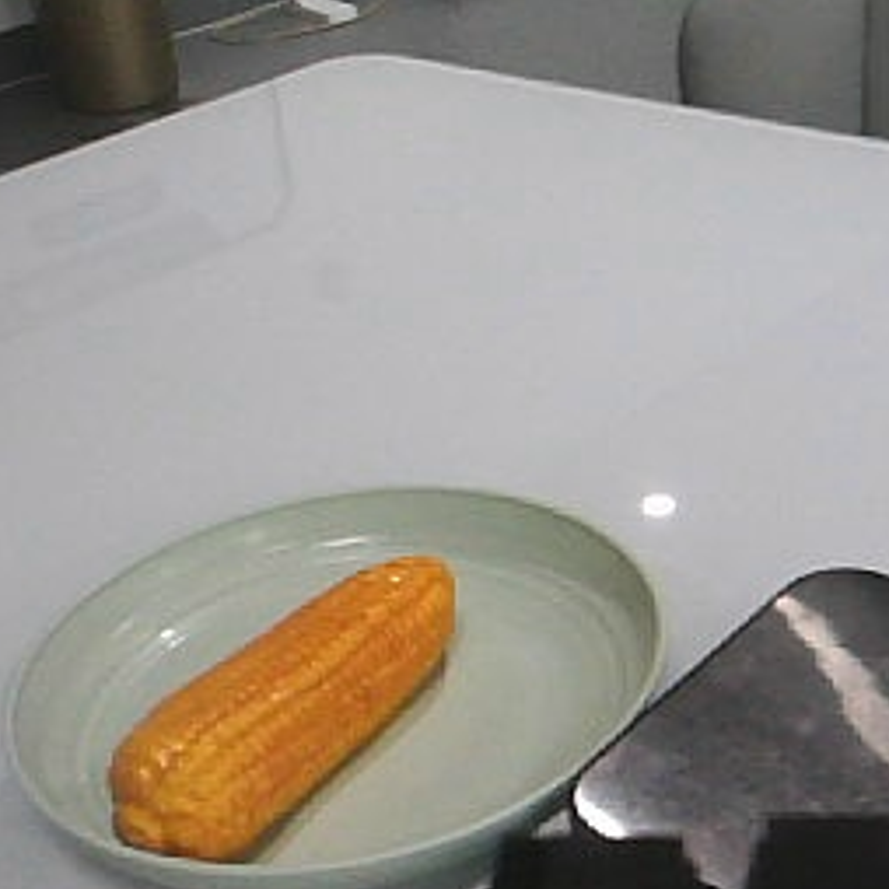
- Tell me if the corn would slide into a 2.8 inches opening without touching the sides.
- yes
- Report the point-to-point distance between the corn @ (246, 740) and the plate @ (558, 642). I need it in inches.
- 4.7 inches
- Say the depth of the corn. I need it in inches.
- 18.6 inches
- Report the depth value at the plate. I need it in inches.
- 22.1 inches
